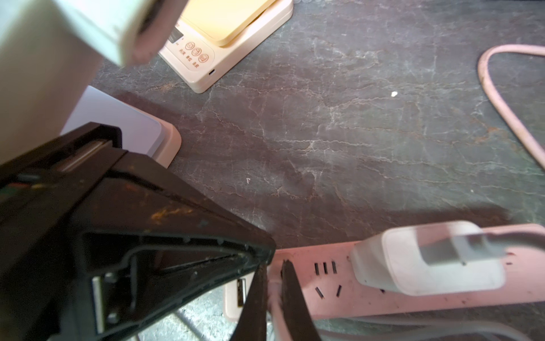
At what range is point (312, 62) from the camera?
0.235m

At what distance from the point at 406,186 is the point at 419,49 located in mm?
161

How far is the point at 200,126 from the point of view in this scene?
0.732 ft

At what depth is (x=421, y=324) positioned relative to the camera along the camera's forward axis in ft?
0.488

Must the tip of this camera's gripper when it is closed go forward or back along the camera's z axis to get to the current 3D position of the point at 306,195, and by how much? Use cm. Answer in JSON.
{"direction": "forward", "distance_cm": 9.1}

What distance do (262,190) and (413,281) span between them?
13.2 cm

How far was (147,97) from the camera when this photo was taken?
0.244 m

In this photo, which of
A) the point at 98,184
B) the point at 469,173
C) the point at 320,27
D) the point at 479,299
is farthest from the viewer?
the point at 320,27

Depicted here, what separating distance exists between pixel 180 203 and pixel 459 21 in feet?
1.166

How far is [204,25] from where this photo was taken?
22.6 centimetres

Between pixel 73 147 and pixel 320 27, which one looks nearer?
pixel 73 147

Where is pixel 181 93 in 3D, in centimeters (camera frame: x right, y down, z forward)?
(-11.0, -8.7, 24.1)

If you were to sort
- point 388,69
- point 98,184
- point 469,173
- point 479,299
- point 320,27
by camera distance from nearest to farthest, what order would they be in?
1. point 98,184
2. point 479,299
3. point 469,173
4. point 388,69
5. point 320,27

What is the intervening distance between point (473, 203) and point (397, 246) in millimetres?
145

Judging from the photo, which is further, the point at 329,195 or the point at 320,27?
the point at 320,27

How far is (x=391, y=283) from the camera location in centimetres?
8.8

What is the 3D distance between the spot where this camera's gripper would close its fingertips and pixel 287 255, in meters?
0.054

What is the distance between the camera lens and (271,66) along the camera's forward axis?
239 mm

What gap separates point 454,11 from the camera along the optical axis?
9.31 inches

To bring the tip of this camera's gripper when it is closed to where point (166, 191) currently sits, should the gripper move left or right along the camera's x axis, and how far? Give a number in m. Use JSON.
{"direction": "left", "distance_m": 0.044}

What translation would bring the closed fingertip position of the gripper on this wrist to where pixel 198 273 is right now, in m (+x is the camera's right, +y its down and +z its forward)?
(-0.036, -0.001, 0.000)

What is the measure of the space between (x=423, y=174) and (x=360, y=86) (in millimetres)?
107

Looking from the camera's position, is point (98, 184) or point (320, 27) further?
point (320, 27)

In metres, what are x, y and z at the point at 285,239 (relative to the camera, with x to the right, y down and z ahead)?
(0.015, 0.062, 0.176)

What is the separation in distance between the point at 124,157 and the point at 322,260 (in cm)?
13.8

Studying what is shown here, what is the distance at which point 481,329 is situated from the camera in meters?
0.143

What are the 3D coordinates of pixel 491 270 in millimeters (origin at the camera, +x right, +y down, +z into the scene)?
(95, 41, 81)
